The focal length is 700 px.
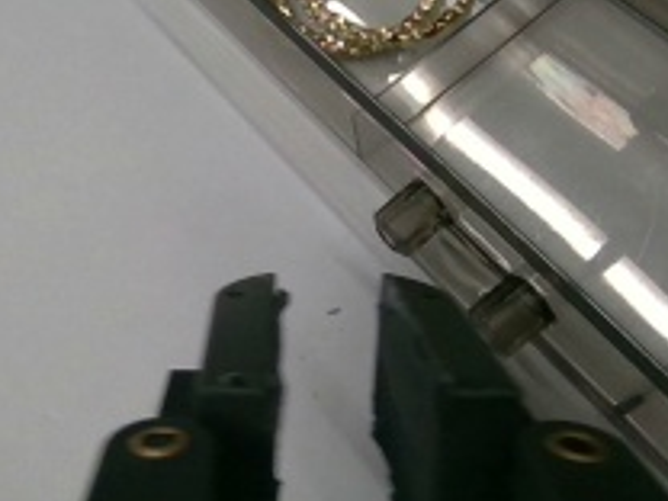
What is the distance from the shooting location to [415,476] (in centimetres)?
7.8

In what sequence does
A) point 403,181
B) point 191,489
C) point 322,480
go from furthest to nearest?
point 403,181 > point 322,480 > point 191,489

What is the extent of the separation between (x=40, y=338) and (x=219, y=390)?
90 millimetres

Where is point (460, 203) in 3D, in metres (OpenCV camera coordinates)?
(0.026, -0.009, 0.148)

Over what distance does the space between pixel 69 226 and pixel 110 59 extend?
0.047 metres

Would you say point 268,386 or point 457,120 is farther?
point 457,120

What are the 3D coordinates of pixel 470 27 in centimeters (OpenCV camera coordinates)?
(3.0, -5.1, 16.5)

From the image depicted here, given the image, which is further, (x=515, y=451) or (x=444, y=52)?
(x=444, y=52)

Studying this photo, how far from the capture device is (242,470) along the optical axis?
7.3cm

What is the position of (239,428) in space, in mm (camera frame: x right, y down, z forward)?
(-10, 19, 74)

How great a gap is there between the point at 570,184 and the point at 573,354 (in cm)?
3.6

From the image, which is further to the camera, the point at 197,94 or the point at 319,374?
the point at 197,94

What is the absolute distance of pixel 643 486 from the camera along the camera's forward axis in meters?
0.064

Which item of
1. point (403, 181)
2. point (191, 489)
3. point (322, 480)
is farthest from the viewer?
point (403, 181)

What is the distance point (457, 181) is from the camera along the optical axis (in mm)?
139

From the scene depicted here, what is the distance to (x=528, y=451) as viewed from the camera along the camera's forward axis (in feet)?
0.224

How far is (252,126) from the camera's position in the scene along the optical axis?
0.162 metres

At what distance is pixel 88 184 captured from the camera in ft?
0.529

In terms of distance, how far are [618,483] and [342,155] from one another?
10.4 cm

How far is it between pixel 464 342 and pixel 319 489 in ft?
0.203

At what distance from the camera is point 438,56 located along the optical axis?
0.535 feet

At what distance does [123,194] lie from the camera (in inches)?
6.26

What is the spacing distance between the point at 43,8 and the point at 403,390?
0.516 feet
